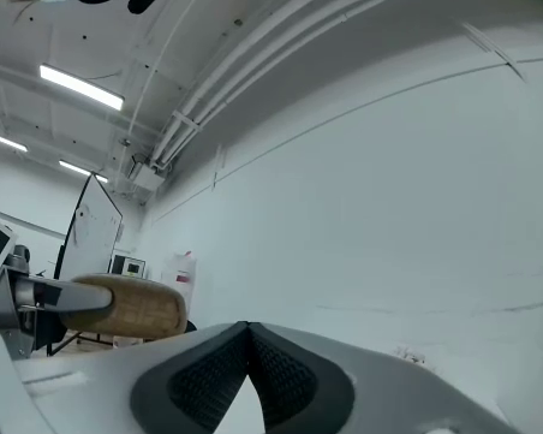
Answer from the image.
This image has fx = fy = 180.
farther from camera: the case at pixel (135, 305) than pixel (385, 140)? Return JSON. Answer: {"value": false}
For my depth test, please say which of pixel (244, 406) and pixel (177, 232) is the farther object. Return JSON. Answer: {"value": "pixel (177, 232)"}
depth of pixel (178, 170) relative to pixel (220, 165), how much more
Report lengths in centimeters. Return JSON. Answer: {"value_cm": 125.6}
